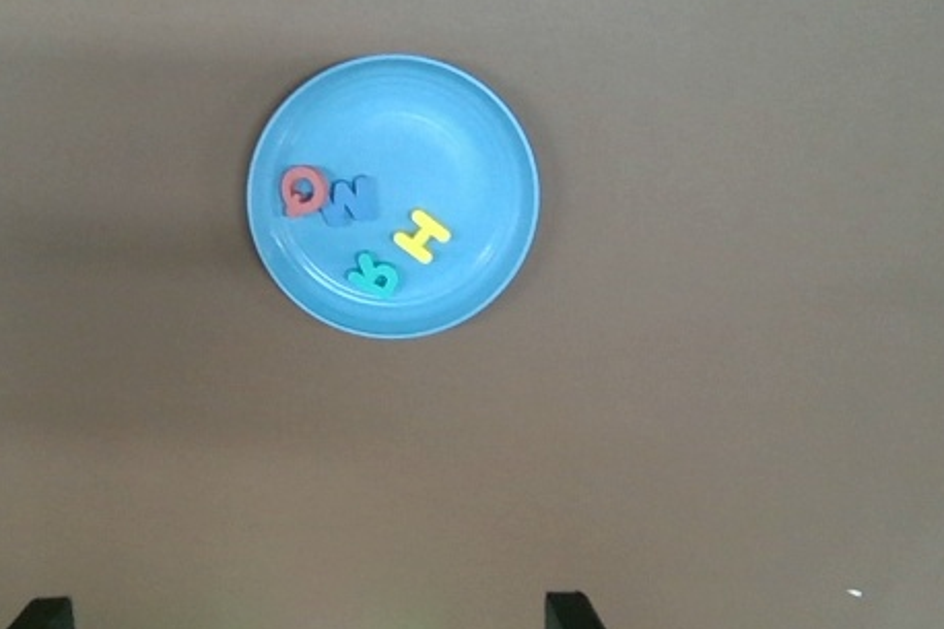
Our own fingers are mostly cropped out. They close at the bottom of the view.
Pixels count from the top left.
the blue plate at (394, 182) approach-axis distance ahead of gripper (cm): 40.6
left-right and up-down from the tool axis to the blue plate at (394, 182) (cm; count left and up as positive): (-3.5, 10.5)
